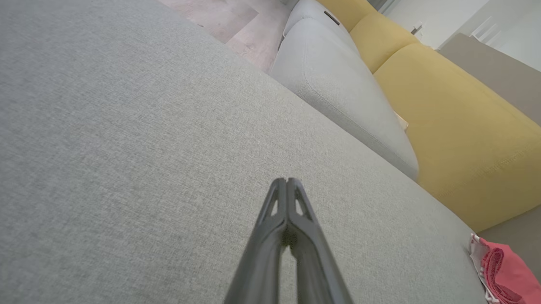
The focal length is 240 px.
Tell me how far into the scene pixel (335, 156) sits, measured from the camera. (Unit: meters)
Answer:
Close to 0.336 m.
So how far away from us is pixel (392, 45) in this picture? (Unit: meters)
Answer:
Roughly 1.561 m from the viewpoint.
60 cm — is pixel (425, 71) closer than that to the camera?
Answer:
No
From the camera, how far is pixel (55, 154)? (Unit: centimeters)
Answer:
Approximately 14.4 cm.
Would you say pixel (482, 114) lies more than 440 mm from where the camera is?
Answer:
Yes
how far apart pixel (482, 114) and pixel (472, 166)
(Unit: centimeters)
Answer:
My estimate is 20.9 cm.
